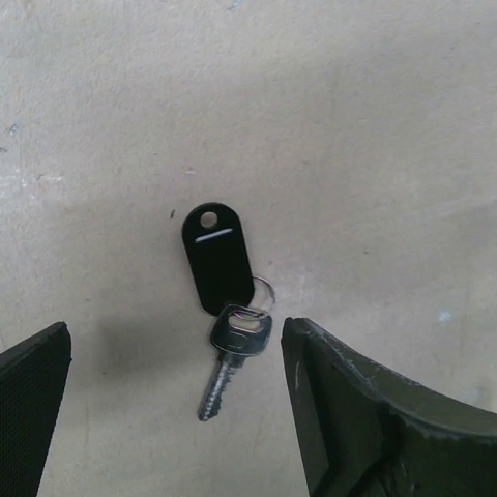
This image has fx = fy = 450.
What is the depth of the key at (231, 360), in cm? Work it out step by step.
Real size ≈ 4.9 cm
Edge pixels: (212, 417), (249, 308)
Size in pixels = √((249 - 212)² + (417 - 308)²) = 115 px
Distance from the camera = focal length × real size / size in pixels = 450 × 4.9 / 115 = 19.2 cm
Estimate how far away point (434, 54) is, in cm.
17.0
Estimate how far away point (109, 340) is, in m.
0.17
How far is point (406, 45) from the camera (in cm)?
16.8
